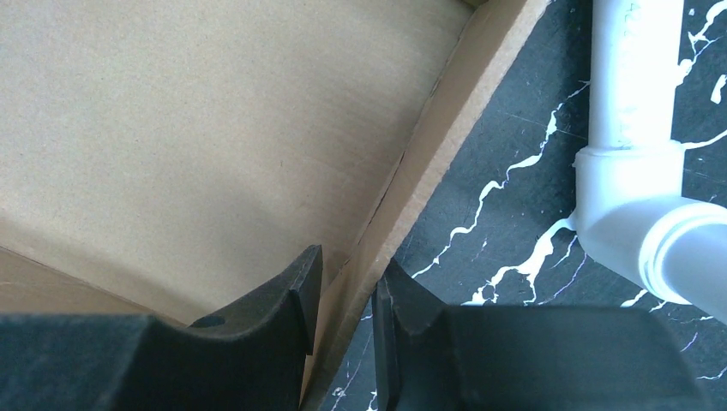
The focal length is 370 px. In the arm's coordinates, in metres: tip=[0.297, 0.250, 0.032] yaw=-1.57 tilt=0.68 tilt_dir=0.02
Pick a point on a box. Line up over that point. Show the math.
Box: at (233, 132)
Where the gripper would land: (344, 253)
Gap right in the image ~ -0.045 m
Gap up in the image ~ 0.048 m
Image right, in the arm's axes = (cos(yaw), sin(yaw)) = (cos(-1.57), sin(-1.57)) = (0.001, -1.000)
Image up, in the arm's axes = (-sin(yaw), cos(yaw)) = (1.000, 0.001)
Move = gap right * image right + gap up * image up = -0.045 * (0.001, -1.000) + 0.048 * (1.000, 0.001) = (0.048, 0.045) m
Target = tip + move = (0.297, 0.250) + (0.048, 0.045) = (0.345, 0.295) m
Length of the move = sqrt(0.048**2 + 0.045**2) = 0.066 m
Lined up before moving (within 0.02 m)? 0.066 >= 0.02, so no
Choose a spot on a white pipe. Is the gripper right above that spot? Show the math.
White pipe: at (639, 224)
Where the gripper would land: (344, 253)
Gap right in the image ~ 0.098 m
Gap up in the image ~ 0.018 m
Image right, in the arm's axes = (cos(yaw), sin(yaw)) = (cos(-1.57), sin(-1.57)) = (0.001, -1.000)
Image up, in the arm's axes = (-sin(yaw), cos(yaw)) = (1.000, 0.001)
Move = gap right * image right + gap up * image up = 0.098 * (0.001, -1.000) + 0.018 * (1.000, 0.001) = (0.018, -0.098) m
Target = tip + move = (0.297, 0.250) + (0.018, -0.098) = (0.315, 0.152) m
Length of the move = sqrt(0.018**2 + (-0.098)**2) = 0.100 m
Lined up (within 0.02 m)? 0.100 >= 0.02, so no
